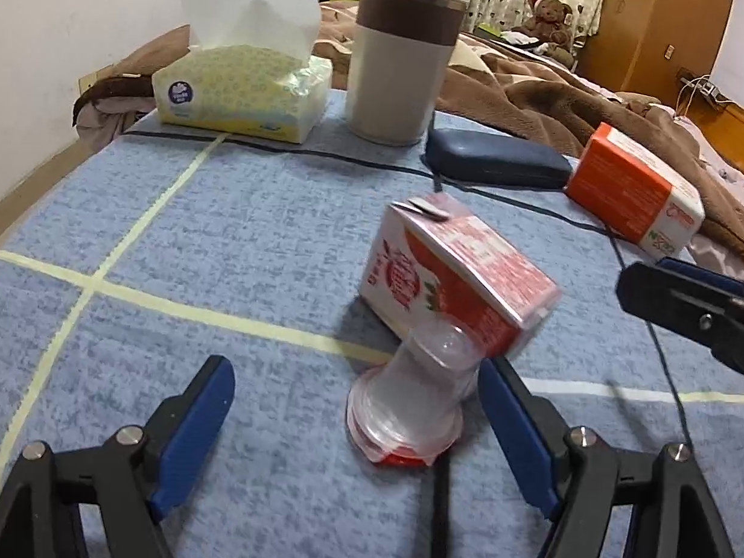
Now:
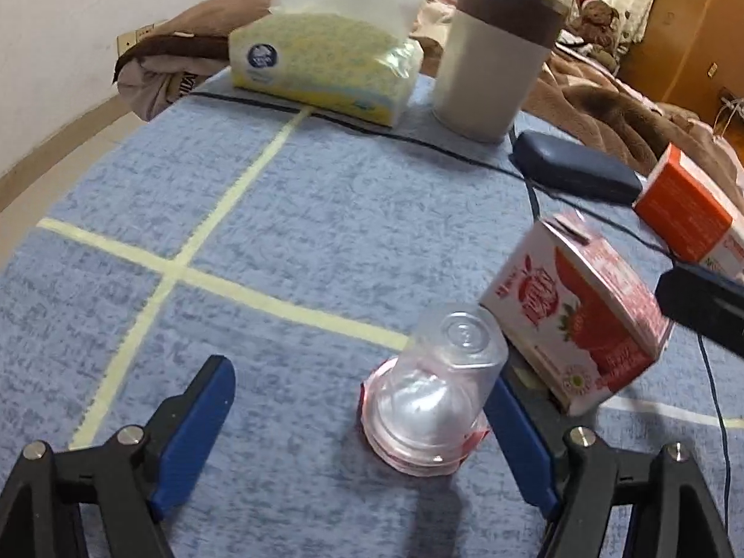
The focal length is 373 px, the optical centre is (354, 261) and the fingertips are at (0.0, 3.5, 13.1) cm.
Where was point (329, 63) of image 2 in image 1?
[235, 92]
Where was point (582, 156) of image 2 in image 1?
[501, 147]
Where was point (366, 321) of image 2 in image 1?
[245, 316]
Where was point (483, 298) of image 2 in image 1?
[360, 288]
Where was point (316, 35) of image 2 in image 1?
[223, 68]
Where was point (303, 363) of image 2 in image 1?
[186, 352]
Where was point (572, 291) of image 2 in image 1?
[428, 268]
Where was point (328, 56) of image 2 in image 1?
[234, 86]
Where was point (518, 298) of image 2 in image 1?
[387, 284]
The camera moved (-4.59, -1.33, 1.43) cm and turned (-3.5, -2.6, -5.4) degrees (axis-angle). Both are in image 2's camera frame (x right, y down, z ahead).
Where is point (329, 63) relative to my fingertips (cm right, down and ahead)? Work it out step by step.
Same point in image 1: (235, 92)
Lens distortion: too large to triangulate
Estimated depth ≈ 22.4 cm
Right of the camera ≈ -1.7 cm
Down from the camera ≈ -13.3 cm
From the fingertips = (right, down, depth) - fingertips = (-1.7, -13.3, 22.4) - (0.0, 3.5, 13.1) = (-1.7, -16.8, 9.3) cm
Would the fingertips close on that exact spot? no
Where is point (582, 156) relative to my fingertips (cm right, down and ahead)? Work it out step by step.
Same point in image 1: (501, 147)
Lens distortion: too large to triangulate
Estimated depth ≈ 25.5 cm
Right of the camera ≈ 18.7 cm
Down from the camera ≈ -8.6 cm
From the fingertips = (right, down, depth) - fingertips = (18.7, -8.6, 25.5) - (0.0, 3.5, 13.1) = (18.7, -12.1, 12.4) cm
Would the fingertips close on that exact spot? no
